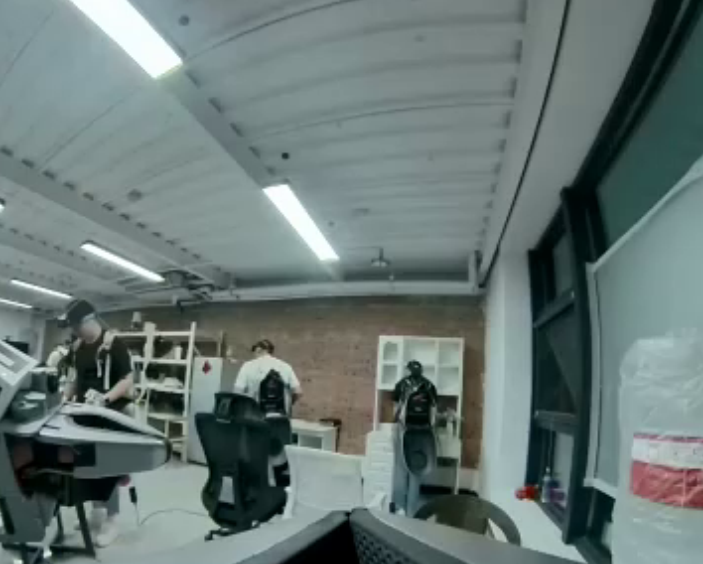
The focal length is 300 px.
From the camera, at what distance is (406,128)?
200.4cm

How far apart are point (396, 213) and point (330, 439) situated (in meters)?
2.680

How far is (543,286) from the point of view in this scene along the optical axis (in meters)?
2.532

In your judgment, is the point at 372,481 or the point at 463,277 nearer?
the point at 372,481

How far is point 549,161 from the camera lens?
1696 mm

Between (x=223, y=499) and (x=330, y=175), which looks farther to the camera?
(x=330, y=175)

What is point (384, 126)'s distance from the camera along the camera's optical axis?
200.2cm

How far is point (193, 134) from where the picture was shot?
6.747 ft

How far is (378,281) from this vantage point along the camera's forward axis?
386.8 centimetres

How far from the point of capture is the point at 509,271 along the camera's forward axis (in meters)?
2.733

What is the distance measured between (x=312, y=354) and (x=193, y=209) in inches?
91.52

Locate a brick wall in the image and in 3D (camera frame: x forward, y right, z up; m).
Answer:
(334,362), at (3.922, -0.233, -1.067)

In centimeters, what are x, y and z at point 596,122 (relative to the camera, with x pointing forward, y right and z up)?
(132.6, 126.3, 93.1)

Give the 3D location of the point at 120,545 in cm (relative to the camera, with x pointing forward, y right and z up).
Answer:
(127.0, -168.7, -170.5)

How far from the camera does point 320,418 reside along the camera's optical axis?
3.703 m

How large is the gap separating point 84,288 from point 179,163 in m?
4.395

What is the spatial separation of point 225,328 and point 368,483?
3.206 meters

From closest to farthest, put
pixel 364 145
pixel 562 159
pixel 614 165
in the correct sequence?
pixel 614 165 → pixel 562 159 → pixel 364 145
